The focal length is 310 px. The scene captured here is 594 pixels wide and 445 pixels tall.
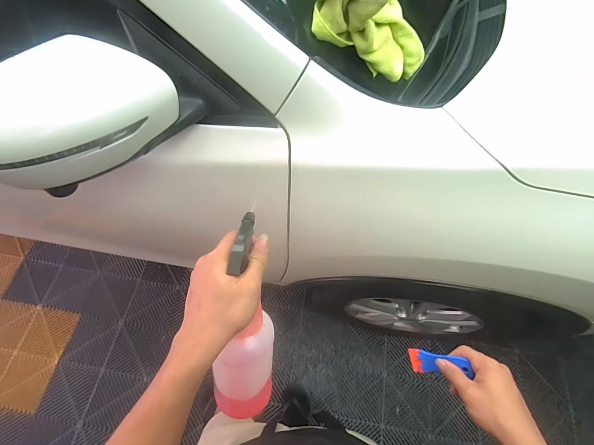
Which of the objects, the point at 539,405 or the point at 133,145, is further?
the point at 539,405

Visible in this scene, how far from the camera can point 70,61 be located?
374mm

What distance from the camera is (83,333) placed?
1.375 meters

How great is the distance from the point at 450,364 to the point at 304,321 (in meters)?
1.002

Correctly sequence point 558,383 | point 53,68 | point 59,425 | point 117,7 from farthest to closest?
point 558,383, point 59,425, point 117,7, point 53,68

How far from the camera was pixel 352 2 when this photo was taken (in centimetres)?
45.5

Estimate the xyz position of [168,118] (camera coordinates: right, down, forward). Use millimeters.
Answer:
(-192, -156, 467)

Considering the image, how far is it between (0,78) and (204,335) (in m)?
0.354

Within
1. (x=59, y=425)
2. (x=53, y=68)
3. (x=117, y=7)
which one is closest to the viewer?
(x=53, y=68)

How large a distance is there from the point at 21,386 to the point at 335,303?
1.346 meters

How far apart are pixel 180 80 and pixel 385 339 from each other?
1.321 meters

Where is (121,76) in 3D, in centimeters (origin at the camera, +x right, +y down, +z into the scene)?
(-22.9, -19.2, 40.8)

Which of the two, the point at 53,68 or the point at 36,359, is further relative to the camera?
the point at 36,359

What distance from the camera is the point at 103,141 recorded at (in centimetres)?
40.5

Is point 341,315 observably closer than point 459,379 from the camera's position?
No

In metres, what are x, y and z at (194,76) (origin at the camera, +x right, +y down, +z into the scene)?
(-0.162, -0.231, 0.490)

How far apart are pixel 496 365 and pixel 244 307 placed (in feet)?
1.170

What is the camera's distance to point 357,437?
514mm

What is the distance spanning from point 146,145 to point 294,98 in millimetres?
239

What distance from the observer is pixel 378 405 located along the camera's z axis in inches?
50.91

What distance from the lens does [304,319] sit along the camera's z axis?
1419 mm

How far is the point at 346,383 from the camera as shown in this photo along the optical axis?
52.22 inches

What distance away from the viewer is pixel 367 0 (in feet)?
1.429
